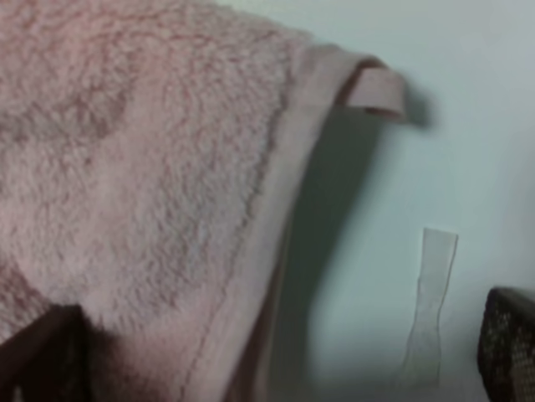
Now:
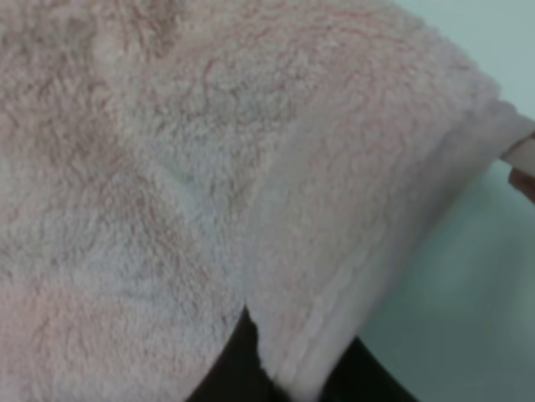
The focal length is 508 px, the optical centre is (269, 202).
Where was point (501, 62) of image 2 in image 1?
out of view
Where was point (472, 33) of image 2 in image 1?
out of view
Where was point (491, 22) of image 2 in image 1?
out of view
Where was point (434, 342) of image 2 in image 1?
on the gripper
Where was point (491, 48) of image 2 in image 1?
out of view
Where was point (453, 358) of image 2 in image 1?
on the gripper
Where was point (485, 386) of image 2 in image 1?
on the gripper
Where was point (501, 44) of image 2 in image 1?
out of view
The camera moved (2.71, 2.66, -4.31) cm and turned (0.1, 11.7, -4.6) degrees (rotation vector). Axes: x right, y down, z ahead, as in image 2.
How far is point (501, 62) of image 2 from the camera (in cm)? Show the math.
In image 1: out of view, so can't triangulate
Depth ≈ 16.8 cm
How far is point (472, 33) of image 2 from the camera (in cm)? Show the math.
In image 1: out of view, so can't triangulate
Depth ≈ 16.4 cm
